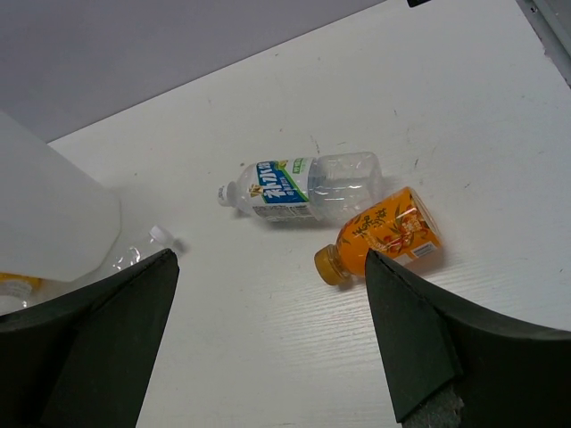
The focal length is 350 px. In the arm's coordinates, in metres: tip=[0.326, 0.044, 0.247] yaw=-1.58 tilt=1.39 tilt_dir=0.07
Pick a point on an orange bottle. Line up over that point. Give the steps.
Orange bottle: pixel (397, 227)
Going straight down, the gripper lands at: (374, 339)
Error right in the picture ≈ 0.042 m
Error up in the picture ≈ 0.080 m
Picture right, in the arm's axes = (cos(yaw), sin(yaw)) = (cos(-1.58), sin(-1.58)) = (-0.009, -1.000)
Picture up, in the arm's axes = (-sin(yaw), cos(yaw)) = (1.000, -0.009)
Move = error right × picture right + error up × picture up = 0.042 × (-0.009, -1.000) + 0.080 × (1.000, -0.009) = (0.080, -0.043) m
Target = tip + move = (0.326, 0.044) + (0.080, -0.043) = (0.406, 0.001) m
Distance to move = √(0.080² + (-0.043)²) = 0.091 m
Lined up already (within 0.02 m)? 0.091 ≥ 0.02, so no
